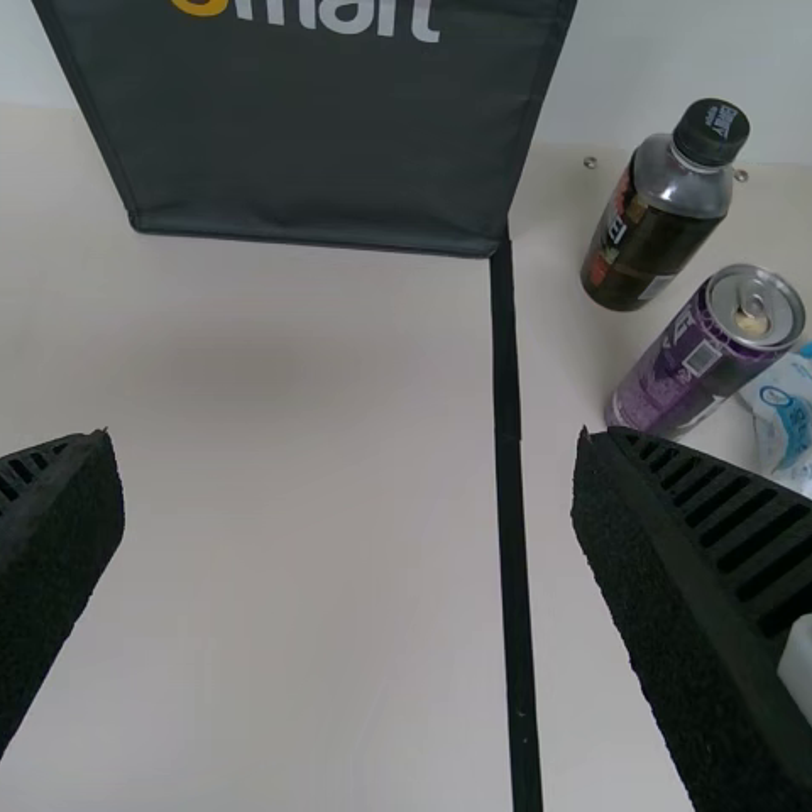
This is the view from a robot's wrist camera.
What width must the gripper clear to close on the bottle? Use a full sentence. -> Edge to edge, the bottle spans 69 millimetres.
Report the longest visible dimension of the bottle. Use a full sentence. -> The estimated length of the bottle is 163 millimetres.
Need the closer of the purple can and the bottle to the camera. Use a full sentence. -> Between the purple can and the bottle, the lens is nearest to the purple can.
